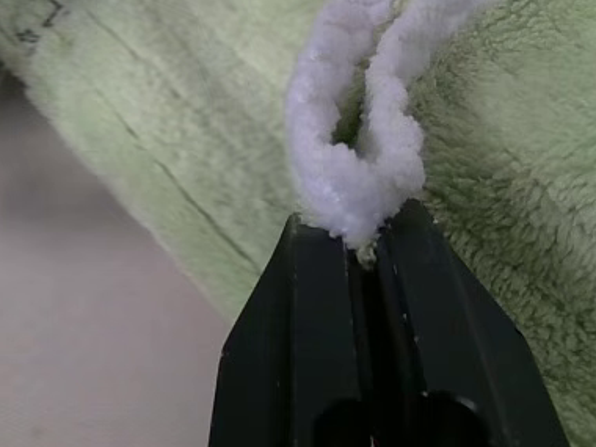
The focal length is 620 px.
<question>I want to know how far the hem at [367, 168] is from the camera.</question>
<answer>8.1 centimeters</answer>
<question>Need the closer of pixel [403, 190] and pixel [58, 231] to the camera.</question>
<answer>pixel [403, 190]</answer>
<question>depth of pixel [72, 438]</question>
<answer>14.9 centimeters</answer>
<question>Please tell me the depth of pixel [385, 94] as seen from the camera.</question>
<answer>9.0 centimeters</answer>
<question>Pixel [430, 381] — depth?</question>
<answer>6.2 centimeters</answer>
